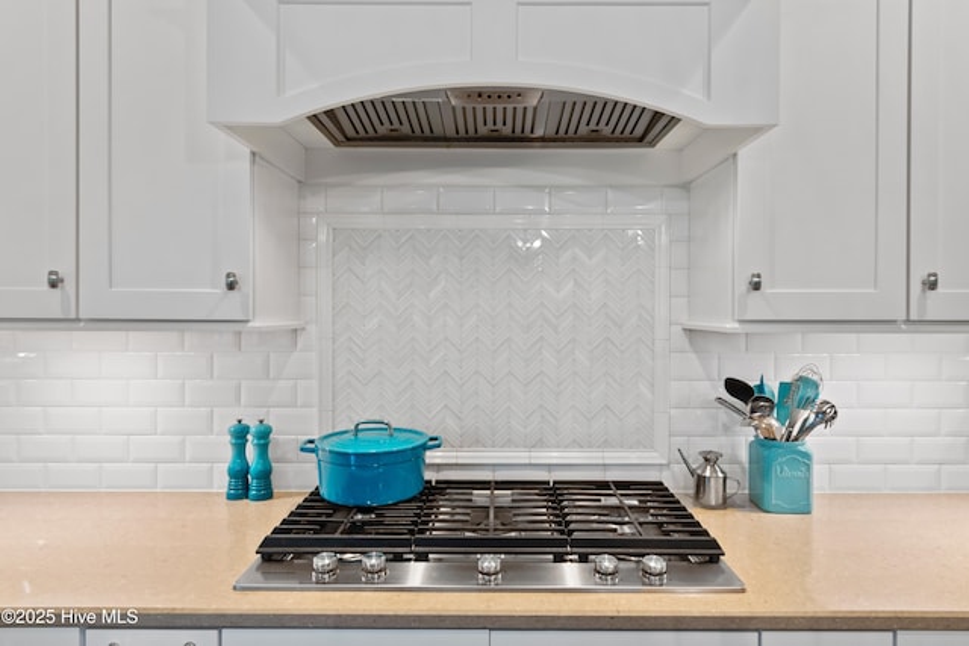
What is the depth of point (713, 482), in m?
1.86
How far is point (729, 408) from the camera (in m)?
1.91
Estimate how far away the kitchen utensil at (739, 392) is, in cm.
187.8
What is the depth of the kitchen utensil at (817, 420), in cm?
184.9
